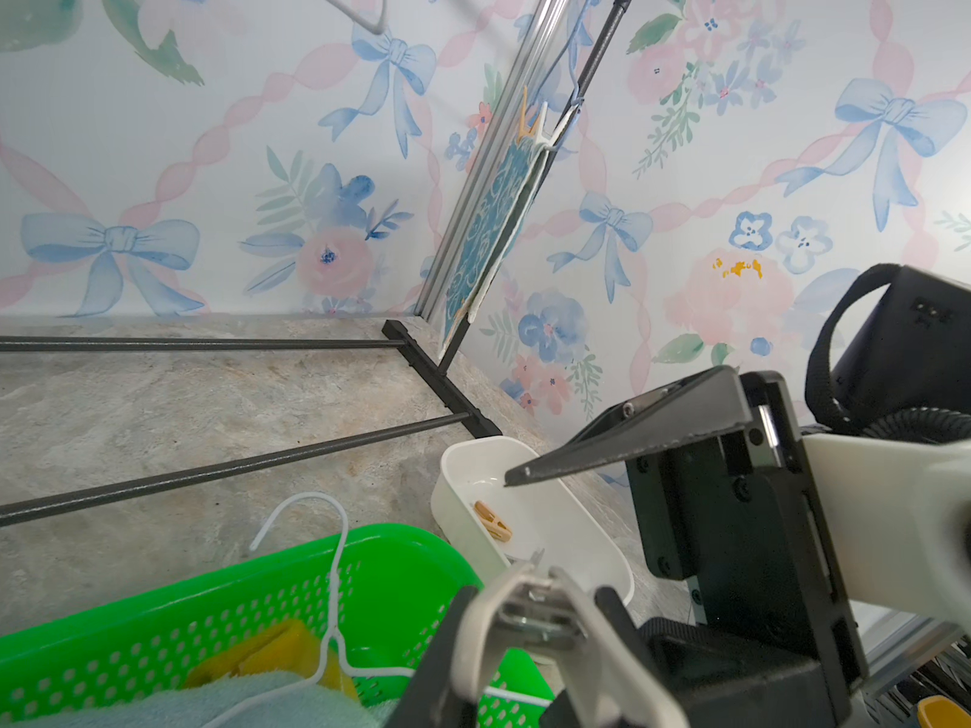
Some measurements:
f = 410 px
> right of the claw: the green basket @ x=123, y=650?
no
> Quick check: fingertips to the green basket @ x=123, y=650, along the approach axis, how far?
2 in
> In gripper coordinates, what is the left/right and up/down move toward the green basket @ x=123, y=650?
8 in to the left and 5 in down
